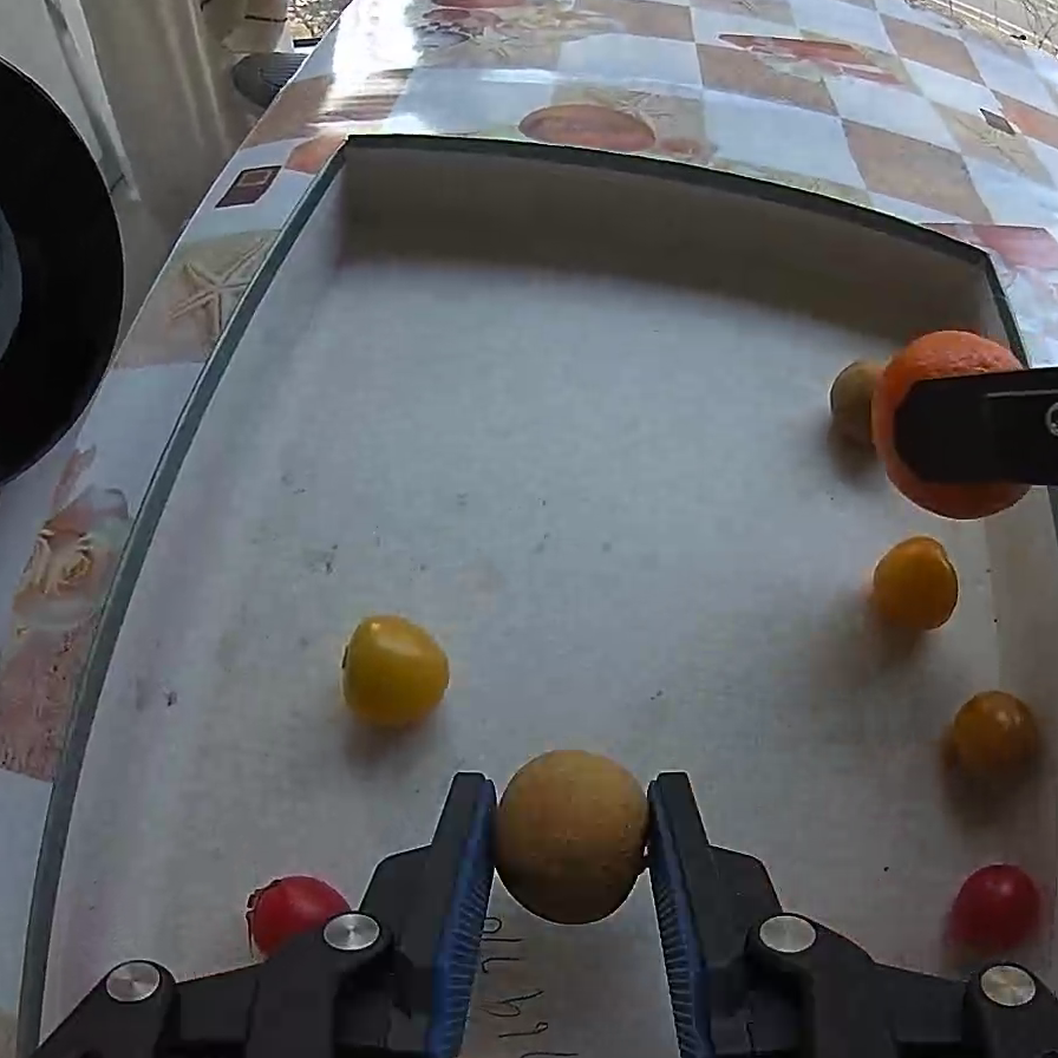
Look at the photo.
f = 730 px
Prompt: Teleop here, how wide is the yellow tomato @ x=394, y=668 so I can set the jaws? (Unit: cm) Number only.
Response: 2.2

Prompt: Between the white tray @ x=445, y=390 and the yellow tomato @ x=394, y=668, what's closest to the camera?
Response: yellow tomato

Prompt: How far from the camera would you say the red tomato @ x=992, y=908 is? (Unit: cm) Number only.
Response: 13.1

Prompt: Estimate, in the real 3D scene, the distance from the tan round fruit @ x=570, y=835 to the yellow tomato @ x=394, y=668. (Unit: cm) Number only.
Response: 5.4

